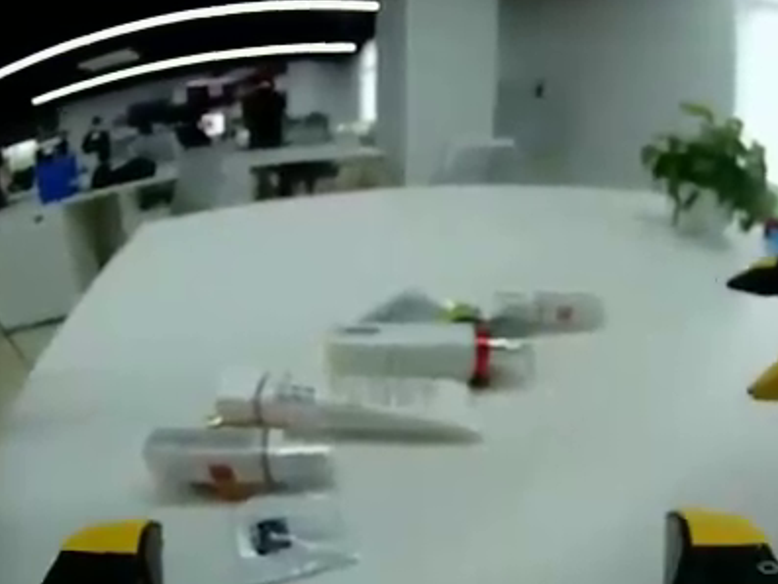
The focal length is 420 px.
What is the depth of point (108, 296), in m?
0.50
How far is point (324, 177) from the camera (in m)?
3.18
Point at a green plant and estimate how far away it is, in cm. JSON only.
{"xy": [710, 159], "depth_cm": 74.5}
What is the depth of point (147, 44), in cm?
320.5
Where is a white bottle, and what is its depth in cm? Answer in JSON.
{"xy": [406, 408], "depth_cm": 28.7}
